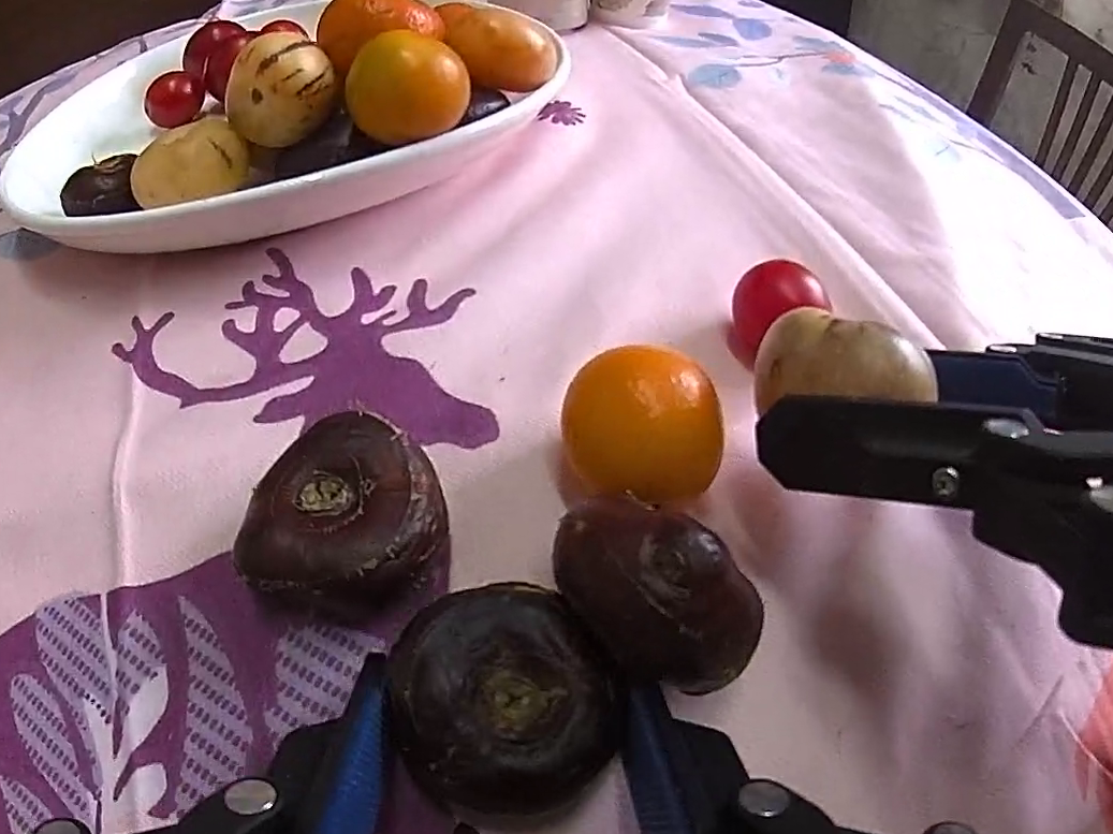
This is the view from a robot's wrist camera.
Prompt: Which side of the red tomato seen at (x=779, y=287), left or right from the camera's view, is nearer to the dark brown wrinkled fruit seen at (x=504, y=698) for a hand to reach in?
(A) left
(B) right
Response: A

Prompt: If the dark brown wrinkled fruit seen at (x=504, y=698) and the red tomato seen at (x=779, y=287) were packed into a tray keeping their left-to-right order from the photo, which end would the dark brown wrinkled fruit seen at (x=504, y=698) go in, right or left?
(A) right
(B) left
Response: B

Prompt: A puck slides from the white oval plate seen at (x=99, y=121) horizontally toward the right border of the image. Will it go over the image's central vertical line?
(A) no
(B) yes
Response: B

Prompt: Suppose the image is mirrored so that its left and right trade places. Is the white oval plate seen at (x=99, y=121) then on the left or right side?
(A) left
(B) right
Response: B

